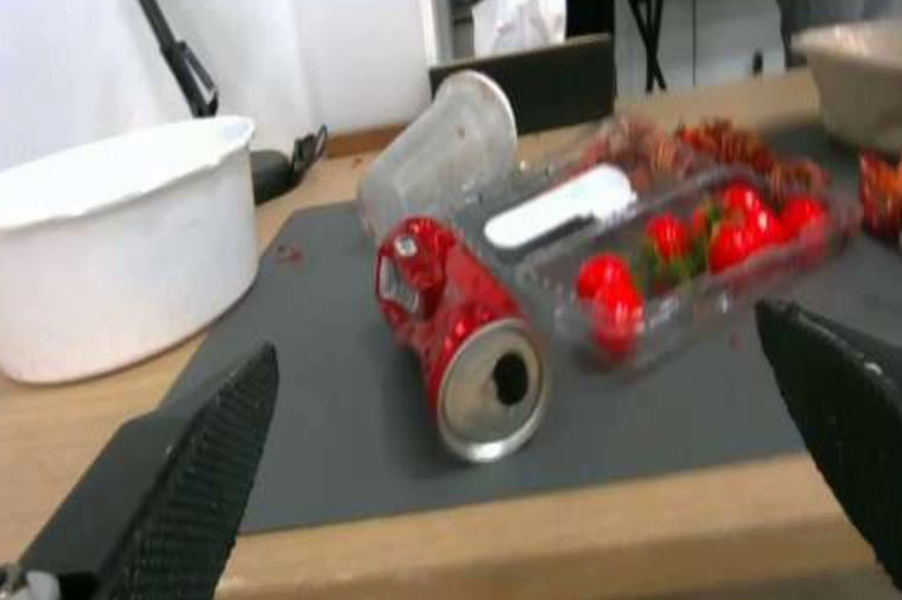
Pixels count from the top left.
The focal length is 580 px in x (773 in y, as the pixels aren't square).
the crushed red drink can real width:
0.05 m
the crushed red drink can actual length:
0.13 m
